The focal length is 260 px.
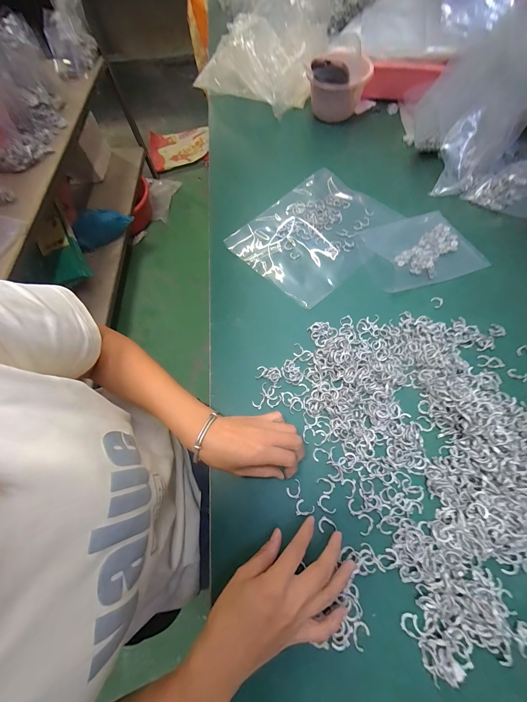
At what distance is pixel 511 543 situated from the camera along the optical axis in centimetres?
27.6

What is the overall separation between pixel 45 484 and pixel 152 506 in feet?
0.334

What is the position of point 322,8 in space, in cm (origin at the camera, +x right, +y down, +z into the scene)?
(15.8, -92.5, 70.3)

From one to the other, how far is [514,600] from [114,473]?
0.422 meters

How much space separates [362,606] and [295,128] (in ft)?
2.931

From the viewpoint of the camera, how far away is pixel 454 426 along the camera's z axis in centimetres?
34.1

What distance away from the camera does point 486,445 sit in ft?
1.050

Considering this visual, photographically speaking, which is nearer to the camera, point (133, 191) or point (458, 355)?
point (458, 355)

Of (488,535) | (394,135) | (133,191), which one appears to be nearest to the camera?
(488,535)

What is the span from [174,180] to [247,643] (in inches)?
78.79

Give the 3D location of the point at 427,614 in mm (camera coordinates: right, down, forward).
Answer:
(169, 272, 270)

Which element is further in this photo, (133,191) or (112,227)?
(133,191)

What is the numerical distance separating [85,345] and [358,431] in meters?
0.335

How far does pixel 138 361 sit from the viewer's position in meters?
0.336

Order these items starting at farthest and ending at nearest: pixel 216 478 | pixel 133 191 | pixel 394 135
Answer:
pixel 133 191, pixel 394 135, pixel 216 478

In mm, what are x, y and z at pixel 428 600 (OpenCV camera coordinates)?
(173, 261, 273)

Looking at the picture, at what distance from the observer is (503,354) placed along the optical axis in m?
0.385

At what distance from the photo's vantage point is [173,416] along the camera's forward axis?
32.3 centimetres

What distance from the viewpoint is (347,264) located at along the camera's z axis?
467mm

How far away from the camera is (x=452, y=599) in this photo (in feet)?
0.876

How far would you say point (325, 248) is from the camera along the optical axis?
0.488 meters

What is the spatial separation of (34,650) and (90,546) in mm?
50

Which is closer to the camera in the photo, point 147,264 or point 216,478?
point 216,478
